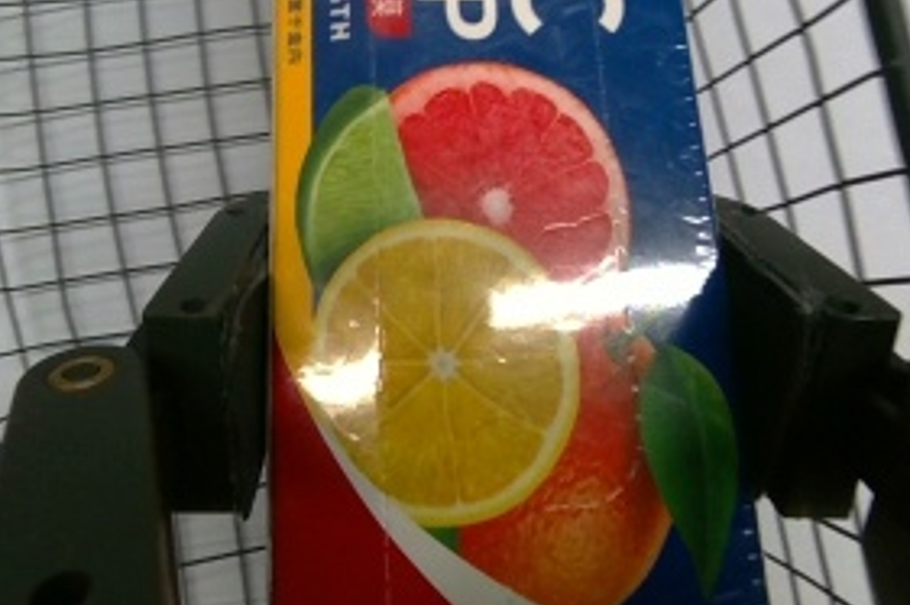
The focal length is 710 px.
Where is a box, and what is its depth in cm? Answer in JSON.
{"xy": [503, 467], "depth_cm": 7.7}
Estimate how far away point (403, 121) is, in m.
0.09
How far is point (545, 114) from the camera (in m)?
0.09
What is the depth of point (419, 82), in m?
0.09
